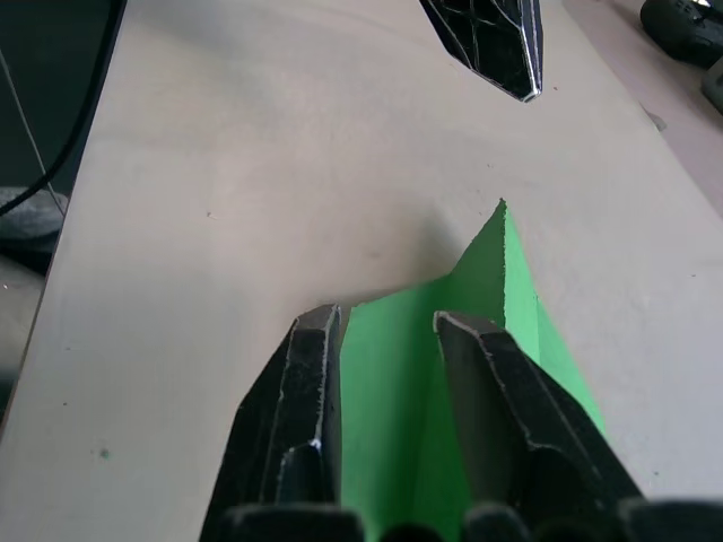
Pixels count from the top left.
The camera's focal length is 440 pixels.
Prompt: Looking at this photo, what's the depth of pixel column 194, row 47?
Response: 21.7 centimeters

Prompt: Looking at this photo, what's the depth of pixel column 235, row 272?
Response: 15.9 centimeters

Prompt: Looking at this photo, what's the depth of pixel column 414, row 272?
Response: 18.7 centimeters

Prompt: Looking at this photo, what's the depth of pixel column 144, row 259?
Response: 15.0 centimeters

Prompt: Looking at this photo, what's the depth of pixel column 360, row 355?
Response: 15.0 centimeters

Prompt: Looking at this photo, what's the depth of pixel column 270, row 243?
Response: 17.1 centimeters

